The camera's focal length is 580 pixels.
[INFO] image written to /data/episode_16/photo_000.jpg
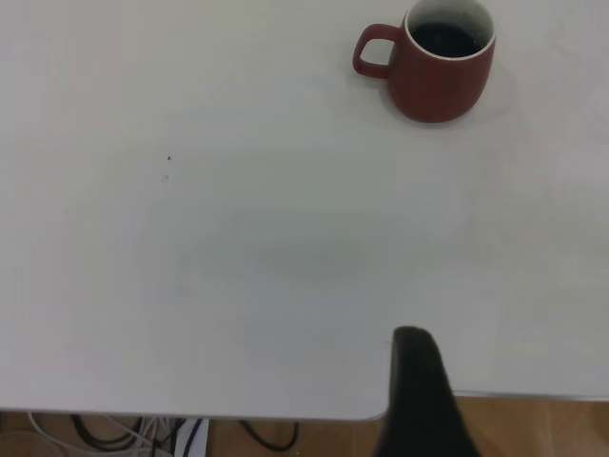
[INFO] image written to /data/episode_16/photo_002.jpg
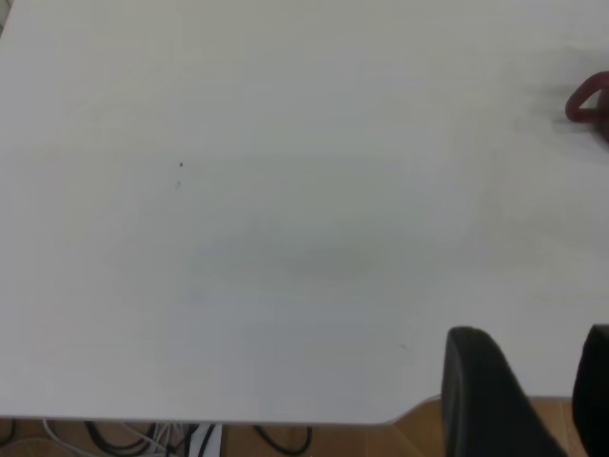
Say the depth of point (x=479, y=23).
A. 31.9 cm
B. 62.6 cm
B.

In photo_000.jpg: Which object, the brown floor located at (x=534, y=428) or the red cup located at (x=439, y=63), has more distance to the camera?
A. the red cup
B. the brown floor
B.

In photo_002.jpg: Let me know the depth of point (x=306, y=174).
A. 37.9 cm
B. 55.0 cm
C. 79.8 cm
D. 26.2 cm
B.

